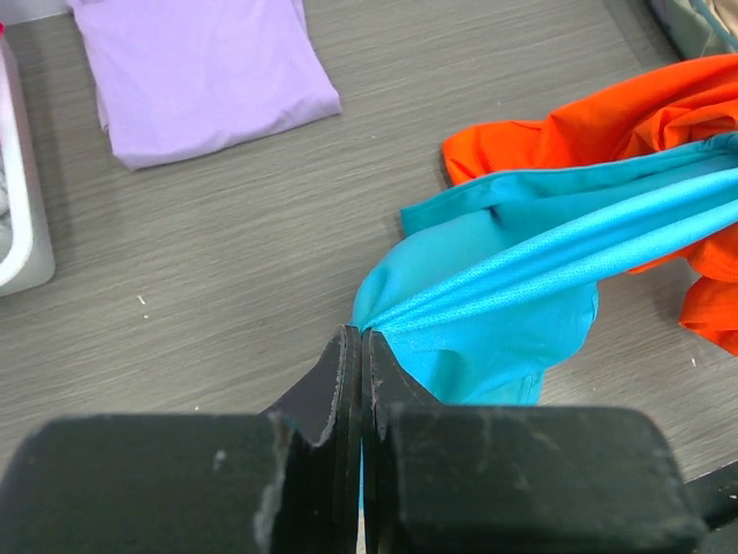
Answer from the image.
[INFO] depth at the surface at (x=411, y=24): 54 cm
[INFO] line length the surface at (x=411, y=24) to the surface at (x=219, y=148): 28 cm
[INFO] the surface at (x=156, y=25) z distance from camera: 48 cm
[INFO] depth of the surface at (x=219, y=148): 47 cm
[INFO] the surface at (x=44, y=359) vs the surface at (x=419, y=77) nearer: the surface at (x=44, y=359)
[INFO] the surface at (x=156, y=25)–the surface at (x=44, y=359) distance: 36 cm
